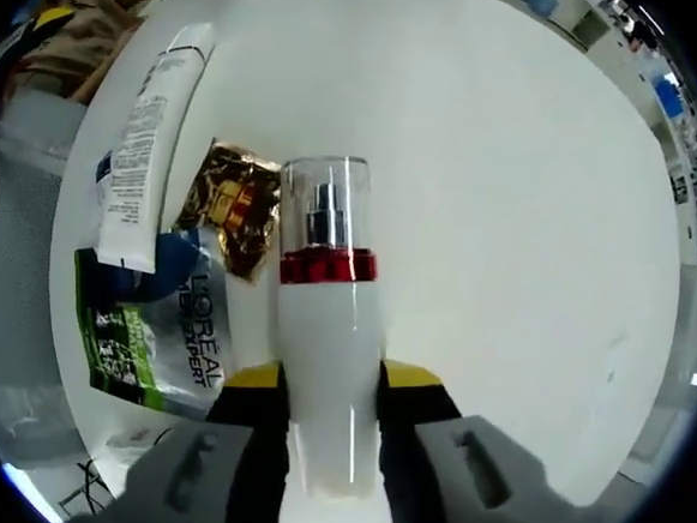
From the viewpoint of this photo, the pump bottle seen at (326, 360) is 87 millimeters away.
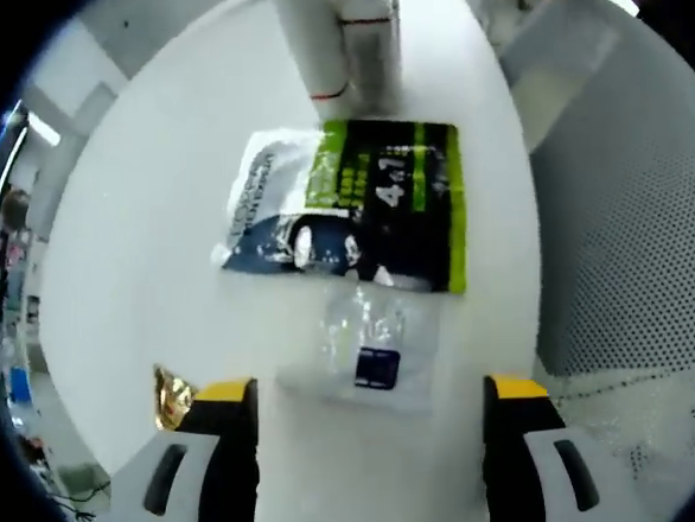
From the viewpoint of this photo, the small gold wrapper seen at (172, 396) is 139 millimeters away.
